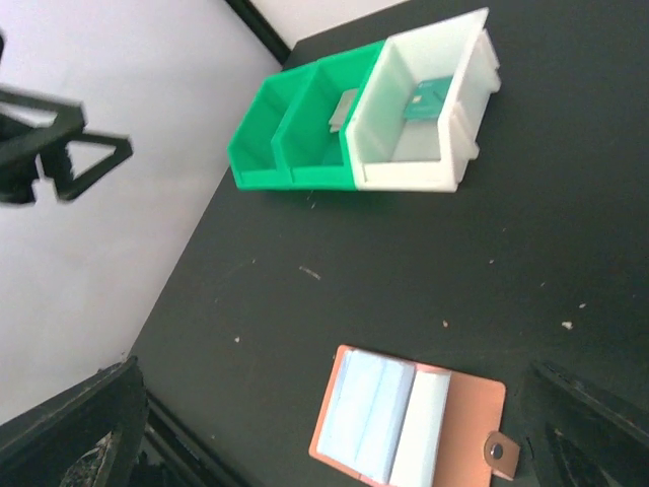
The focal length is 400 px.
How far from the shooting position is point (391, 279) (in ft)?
1.314

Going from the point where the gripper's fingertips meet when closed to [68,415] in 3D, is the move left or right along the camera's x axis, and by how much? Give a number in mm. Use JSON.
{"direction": "left", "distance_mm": 47}

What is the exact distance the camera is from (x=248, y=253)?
577mm

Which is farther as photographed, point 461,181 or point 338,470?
point 461,181

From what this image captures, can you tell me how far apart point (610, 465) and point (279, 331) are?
41.6cm

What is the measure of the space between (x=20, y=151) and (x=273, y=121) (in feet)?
1.434

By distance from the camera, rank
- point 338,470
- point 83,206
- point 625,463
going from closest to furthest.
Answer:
1. point 625,463
2. point 338,470
3. point 83,206

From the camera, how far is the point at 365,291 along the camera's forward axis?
16.32 inches

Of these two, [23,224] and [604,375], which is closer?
[604,375]

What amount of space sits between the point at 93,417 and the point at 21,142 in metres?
0.234

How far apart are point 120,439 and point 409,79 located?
49.3 centimetres

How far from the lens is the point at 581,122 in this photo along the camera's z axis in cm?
35.5

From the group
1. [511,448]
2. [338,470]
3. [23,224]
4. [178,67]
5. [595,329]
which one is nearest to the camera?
[511,448]

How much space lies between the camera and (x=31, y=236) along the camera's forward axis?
59.2cm

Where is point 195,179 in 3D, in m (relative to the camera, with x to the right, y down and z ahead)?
(-0.241, -0.127, 0.764)

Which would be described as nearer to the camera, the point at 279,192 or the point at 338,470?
the point at 338,470

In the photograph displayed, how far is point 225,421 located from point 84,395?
42.0cm

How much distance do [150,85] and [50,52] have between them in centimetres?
14.8

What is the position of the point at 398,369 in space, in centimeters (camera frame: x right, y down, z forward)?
(6.7, 10.7, 34.0)

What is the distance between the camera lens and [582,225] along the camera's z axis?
313mm

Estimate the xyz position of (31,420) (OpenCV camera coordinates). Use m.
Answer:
(-0.048, 0.029, 0.065)

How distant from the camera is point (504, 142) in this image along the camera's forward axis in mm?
394

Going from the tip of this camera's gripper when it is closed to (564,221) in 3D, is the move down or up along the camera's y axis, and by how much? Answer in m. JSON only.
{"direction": "up", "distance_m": 0.052}

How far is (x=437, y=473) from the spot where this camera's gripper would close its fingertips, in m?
0.255

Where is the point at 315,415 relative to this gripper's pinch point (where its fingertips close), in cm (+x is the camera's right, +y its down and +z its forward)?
(-0.7, 13.1, 28.5)

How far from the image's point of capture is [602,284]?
28.6cm

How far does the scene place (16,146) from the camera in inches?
9.32
